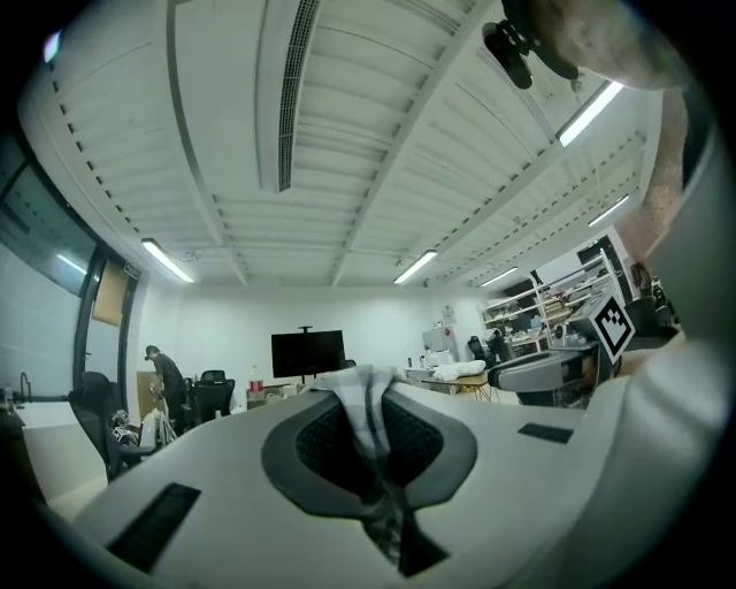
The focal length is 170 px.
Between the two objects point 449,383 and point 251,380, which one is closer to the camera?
point 251,380

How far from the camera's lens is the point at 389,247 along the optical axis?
3099mm

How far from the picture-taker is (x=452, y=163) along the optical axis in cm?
153.1

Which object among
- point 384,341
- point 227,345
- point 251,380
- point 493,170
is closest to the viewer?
point 251,380

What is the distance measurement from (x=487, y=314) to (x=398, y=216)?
5.268 meters

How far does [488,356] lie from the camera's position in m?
4.254

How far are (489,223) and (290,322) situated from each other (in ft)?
13.903

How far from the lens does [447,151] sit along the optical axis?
4.541ft

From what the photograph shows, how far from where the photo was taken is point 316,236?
2.459m

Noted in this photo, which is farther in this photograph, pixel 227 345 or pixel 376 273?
pixel 376 273

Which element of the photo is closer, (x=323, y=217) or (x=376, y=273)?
(x=323, y=217)

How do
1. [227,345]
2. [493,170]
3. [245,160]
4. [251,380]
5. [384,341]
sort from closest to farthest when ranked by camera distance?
[251,380] → [245,160] → [493,170] → [227,345] → [384,341]

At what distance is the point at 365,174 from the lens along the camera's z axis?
1.617 meters

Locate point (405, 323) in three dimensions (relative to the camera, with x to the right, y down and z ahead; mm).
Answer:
(995, 819, 4249)

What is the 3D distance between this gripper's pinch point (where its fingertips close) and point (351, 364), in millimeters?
3300

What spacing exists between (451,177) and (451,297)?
420.6 cm

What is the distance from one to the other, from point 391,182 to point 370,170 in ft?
0.851

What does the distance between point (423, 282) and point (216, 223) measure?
495.4 centimetres

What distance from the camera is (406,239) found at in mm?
2923

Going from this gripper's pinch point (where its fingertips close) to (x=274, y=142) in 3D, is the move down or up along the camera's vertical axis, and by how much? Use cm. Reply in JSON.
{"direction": "up", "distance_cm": 106.6}

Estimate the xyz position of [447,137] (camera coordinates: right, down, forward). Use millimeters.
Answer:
(784, -1471, 1236)

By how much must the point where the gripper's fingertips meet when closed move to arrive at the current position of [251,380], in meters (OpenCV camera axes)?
(-0.628, 0.430, 0.670)

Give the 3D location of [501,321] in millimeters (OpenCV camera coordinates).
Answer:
(4561, 1015, 4892)

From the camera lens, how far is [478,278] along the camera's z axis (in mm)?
5546

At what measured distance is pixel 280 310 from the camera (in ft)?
10.737

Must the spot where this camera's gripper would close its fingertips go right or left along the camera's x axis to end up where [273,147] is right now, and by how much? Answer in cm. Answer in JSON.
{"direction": "left", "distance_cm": 65.2}

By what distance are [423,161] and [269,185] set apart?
1515 millimetres
